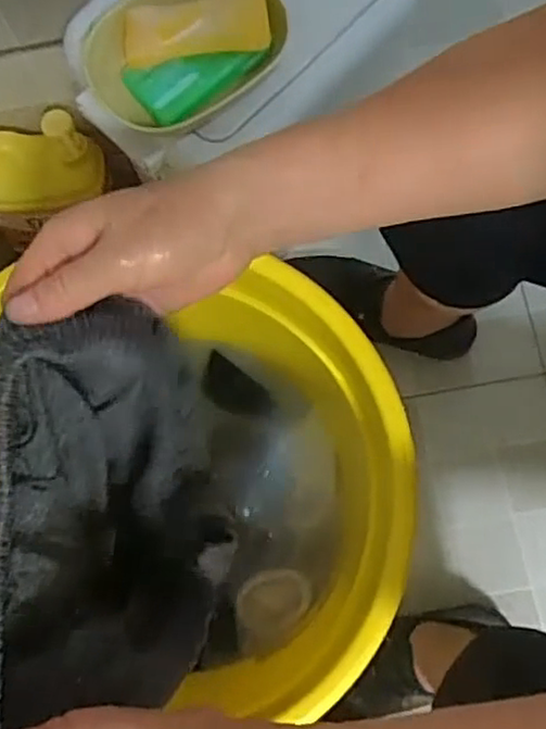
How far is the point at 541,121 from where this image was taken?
0.325 meters

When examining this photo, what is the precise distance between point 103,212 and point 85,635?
8.00 inches

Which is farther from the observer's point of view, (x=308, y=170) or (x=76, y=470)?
(x=76, y=470)

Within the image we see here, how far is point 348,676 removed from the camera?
17.44 inches

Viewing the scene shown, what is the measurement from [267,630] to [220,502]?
11.5cm

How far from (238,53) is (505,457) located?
1.748ft

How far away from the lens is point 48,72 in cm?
66.0

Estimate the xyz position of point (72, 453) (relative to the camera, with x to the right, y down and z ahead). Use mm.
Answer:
(-103, 45, 360)

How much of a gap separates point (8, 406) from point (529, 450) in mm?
663

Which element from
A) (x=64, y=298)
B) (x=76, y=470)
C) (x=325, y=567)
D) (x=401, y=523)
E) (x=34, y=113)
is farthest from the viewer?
(x=34, y=113)

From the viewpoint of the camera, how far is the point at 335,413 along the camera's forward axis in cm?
66.8

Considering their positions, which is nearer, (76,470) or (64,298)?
(64,298)

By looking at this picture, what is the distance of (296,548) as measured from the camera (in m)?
0.639

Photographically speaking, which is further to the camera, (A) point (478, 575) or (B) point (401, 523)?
(A) point (478, 575)

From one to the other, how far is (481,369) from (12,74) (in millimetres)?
590

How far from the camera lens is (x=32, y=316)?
31.9cm

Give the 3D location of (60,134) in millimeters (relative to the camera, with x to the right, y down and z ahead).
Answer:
(-201, -217, 655)

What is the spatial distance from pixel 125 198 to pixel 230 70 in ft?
0.762

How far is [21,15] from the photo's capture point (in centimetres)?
57.9

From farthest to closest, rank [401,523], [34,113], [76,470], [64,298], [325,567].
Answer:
1. [34,113]
2. [325,567]
3. [401,523]
4. [76,470]
5. [64,298]

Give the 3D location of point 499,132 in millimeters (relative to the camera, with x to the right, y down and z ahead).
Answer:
(106, -109, 330)

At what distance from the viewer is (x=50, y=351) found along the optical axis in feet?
0.997

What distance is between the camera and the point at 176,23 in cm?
49.9
